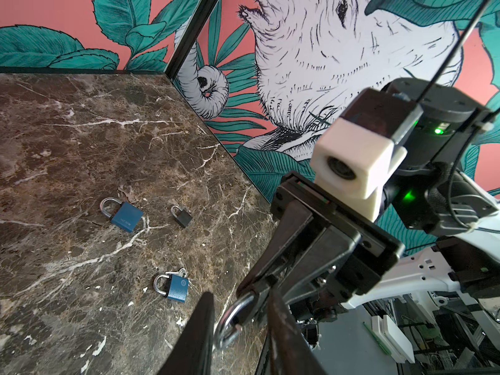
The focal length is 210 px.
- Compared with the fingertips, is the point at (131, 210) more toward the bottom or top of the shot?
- Top.
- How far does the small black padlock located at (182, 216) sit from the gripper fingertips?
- 392 mm.
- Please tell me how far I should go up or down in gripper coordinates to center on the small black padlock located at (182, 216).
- Down 188 mm.
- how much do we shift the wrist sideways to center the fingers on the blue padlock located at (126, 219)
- Left 196 mm.
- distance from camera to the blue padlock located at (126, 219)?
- 378 mm.
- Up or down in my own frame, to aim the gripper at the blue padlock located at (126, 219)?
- Down.
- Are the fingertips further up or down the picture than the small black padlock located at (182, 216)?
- Down.
